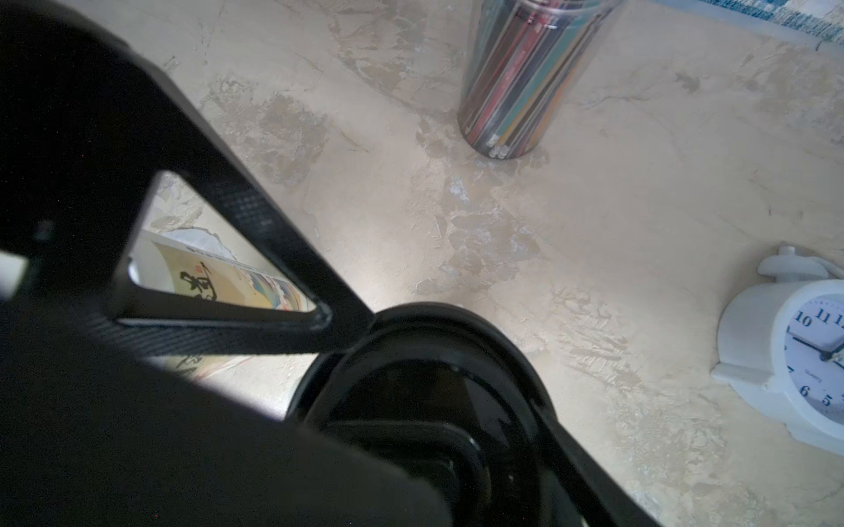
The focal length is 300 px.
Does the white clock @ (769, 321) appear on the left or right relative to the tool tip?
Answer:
Right.
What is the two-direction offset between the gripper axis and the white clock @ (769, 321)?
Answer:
Right 10.2 in, down 1.9 in.
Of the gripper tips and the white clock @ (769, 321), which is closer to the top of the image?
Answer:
The white clock @ (769, 321).
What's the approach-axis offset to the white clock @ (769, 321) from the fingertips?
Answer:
4.6 in.
